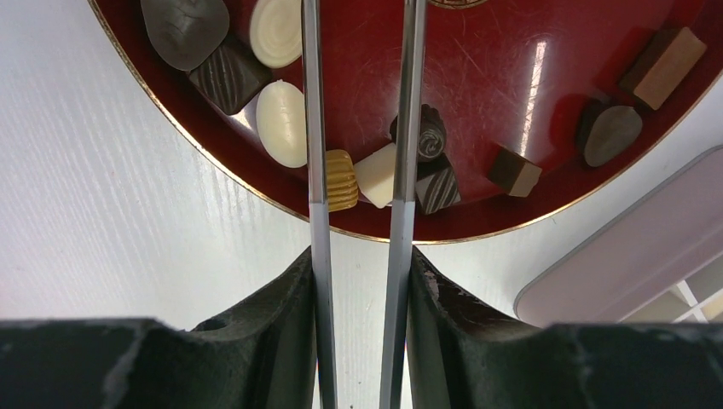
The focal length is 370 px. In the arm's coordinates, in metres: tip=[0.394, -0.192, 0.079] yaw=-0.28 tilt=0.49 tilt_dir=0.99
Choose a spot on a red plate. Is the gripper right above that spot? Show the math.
Red plate: at (525, 55)
Where the gripper would land: (351, 211)
Error right in the picture ~ 0.095 m
Error up in the picture ~ 0.071 m
Picture right, in the arm's axes = (cos(yaw), sin(yaw)) = (cos(-0.28), sin(-0.28)) = (0.961, -0.276)
Picture up, in the arm's axes = (-sin(yaw), cos(yaw)) = (0.276, 0.961)
Move = error right * picture right + error up * picture up = 0.095 * (0.961, -0.276) + 0.071 * (0.276, 0.961) = (0.111, 0.042) m
Target = tip + move = (0.394, -0.192) + (0.111, 0.042) = (0.505, -0.150) m
Length of the move = sqrt(0.111**2 + 0.042**2) = 0.119 m
Lined up (within 0.02 m)? 0.119 >= 0.02, so no
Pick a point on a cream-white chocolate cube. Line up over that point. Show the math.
Cream-white chocolate cube: at (375, 168)
Where the gripper would land: (351, 211)
Error right in the picture ~ 0.014 m
Error up in the picture ~ 0.019 m
Picture right, in the arm's axes = (cos(yaw), sin(yaw)) = (cos(-0.28), sin(-0.28)) = (0.961, -0.276)
Picture up, in the arm's axes = (-sin(yaw), cos(yaw)) = (0.276, 0.961)
Move = error right * picture right + error up * picture up = 0.014 * (0.961, -0.276) + 0.019 * (0.276, 0.961) = (0.019, 0.014) m
Target = tip + move = (0.394, -0.192) + (0.019, 0.014) = (0.413, -0.178) m
Length of the move = sqrt(0.019**2 + 0.014**2) = 0.024 m
Lined up already (within 0.02 m)? 0.024 >= 0.02, so no
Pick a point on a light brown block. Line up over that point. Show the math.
Light brown block: at (673, 51)
Where the gripper would land: (351, 211)
Error right in the picture ~ 0.166 m
Error up in the picture ~ 0.073 m
Picture right, in the arm's axes = (cos(yaw), sin(yaw)) = (cos(-0.28), sin(-0.28)) = (0.961, -0.276)
Picture up, in the arm's axes = (-sin(yaw), cos(yaw)) = (0.276, 0.961)
Move = error right * picture right + error up * picture up = 0.166 * (0.961, -0.276) + 0.073 * (0.276, 0.961) = (0.180, 0.024) m
Target = tip + move = (0.394, -0.192) + (0.180, 0.024) = (0.574, -0.168) m
Length of the move = sqrt(0.180**2 + 0.024**2) = 0.182 m
Lined up already (within 0.02 m)? 0.182 >= 0.02, so no
